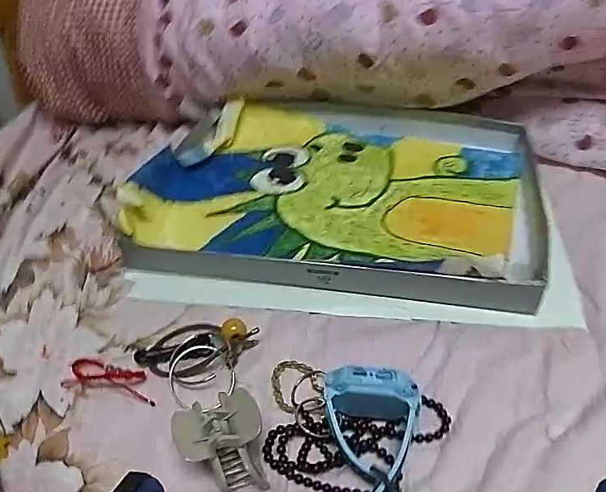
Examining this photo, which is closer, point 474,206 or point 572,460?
point 572,460

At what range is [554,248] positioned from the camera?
1.354 ft

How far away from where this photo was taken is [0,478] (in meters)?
0.278

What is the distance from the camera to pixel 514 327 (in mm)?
347

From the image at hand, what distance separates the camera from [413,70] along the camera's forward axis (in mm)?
477

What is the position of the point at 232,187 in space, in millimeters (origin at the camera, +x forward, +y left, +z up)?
(509, 72, 60)

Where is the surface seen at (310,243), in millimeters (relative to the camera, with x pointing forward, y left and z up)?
(435, -6, 2)

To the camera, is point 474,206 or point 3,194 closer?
point 474,206

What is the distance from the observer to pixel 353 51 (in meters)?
0.478

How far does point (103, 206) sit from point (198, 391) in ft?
0.892

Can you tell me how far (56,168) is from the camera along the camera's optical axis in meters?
0.574

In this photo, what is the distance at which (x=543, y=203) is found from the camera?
1.320 ft

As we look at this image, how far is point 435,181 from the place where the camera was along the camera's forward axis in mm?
487

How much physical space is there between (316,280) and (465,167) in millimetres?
223

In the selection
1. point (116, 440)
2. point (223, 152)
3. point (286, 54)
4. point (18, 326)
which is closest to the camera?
point (116, 440)

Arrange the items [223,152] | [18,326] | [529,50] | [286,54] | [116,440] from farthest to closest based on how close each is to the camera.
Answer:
[223,152] → [286,54] → [529,50] → [18,326] → [116,440]

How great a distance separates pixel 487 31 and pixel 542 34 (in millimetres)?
52

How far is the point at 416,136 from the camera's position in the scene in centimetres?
54.5

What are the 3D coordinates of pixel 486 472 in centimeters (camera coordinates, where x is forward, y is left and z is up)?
(26.2, -10.6, -13.2)

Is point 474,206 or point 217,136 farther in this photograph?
point 217,136

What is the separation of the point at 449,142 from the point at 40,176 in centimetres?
48.2

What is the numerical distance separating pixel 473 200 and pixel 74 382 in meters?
0.379

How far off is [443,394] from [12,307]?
374 millimetres
